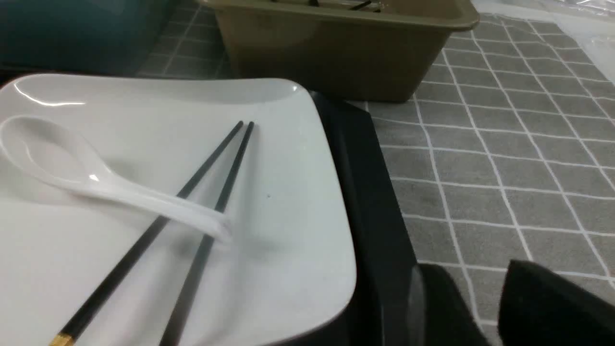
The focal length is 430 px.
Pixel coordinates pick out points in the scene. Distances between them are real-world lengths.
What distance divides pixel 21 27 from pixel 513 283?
40.5 cm

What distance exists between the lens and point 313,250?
26.2 centimetres

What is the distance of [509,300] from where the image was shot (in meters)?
0.10

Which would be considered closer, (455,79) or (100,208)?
(100,208)

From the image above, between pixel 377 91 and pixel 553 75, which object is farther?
pixel 553 75

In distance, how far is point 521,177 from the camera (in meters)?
0.35

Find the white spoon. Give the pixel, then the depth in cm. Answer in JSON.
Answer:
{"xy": [72, 168], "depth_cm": 29.4}

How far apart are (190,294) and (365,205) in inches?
4.48

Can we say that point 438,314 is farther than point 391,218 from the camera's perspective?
No

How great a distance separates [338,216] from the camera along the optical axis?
0.900ft

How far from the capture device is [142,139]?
0.33m

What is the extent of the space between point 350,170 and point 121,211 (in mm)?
148

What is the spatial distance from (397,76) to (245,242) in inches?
8.26

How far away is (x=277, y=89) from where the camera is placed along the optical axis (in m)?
0.36

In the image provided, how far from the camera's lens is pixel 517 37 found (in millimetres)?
548

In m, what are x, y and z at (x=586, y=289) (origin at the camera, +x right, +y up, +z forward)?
(0.168, -0.068, 0.272)

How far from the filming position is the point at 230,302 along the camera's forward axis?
0.768ft

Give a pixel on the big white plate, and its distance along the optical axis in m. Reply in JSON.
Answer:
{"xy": [298, 144], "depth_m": 0.329}

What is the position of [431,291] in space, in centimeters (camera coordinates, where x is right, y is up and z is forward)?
(2.5, -2.4, 9.5)
